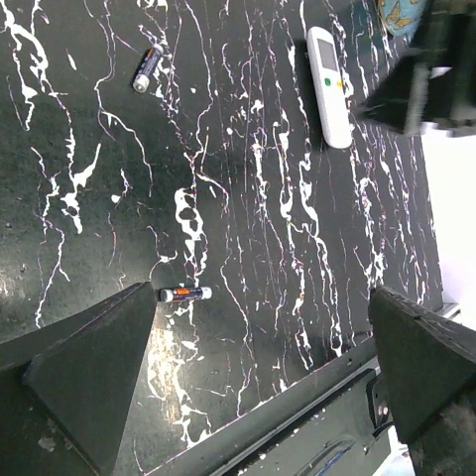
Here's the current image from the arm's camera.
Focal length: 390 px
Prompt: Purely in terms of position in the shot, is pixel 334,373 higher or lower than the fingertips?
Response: lower

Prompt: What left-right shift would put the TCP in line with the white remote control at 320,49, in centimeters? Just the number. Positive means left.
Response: -6.7

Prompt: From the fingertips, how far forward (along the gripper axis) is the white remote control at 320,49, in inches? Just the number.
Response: 15.5

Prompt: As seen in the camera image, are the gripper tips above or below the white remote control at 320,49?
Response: below

